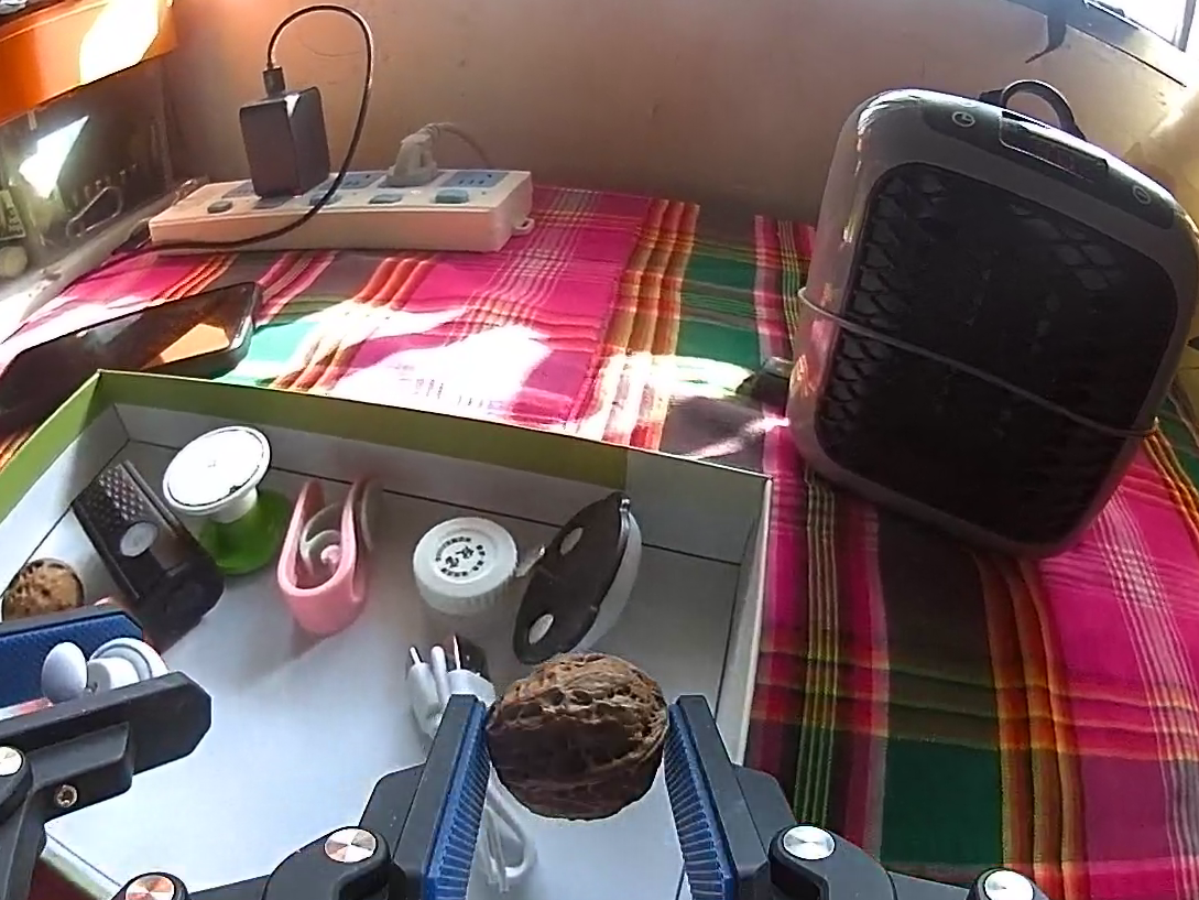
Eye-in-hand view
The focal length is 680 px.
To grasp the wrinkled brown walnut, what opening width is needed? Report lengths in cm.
2.9
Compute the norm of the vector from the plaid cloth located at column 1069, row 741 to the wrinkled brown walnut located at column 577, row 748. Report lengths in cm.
15.4
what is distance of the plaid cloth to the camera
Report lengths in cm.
15.2
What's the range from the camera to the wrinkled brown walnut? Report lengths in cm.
10.3
